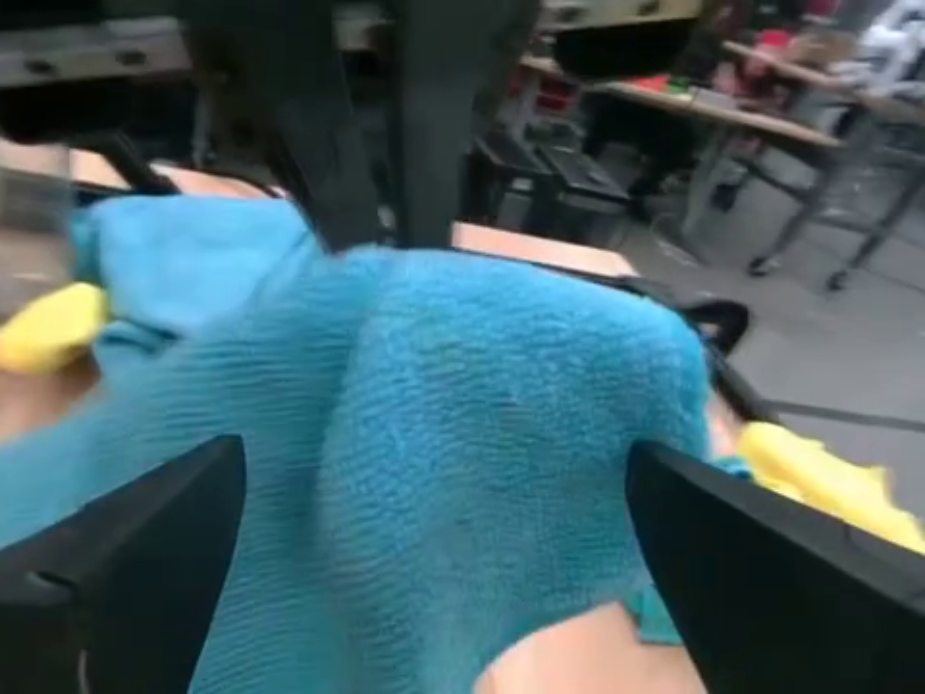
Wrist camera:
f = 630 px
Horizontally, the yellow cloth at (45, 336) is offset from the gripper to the left.
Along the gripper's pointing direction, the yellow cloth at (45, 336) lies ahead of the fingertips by 10 inches.
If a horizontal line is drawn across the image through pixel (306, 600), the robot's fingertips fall above it.
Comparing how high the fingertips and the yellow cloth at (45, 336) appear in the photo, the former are lower.
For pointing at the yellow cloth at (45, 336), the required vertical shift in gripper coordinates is down.
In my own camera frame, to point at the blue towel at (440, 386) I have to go up.
